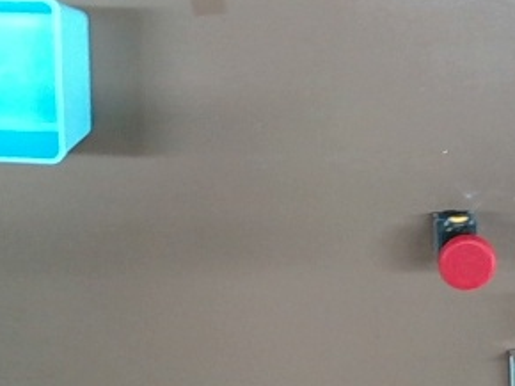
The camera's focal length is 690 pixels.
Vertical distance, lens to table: 20.2 inches
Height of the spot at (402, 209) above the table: 0.0 inches
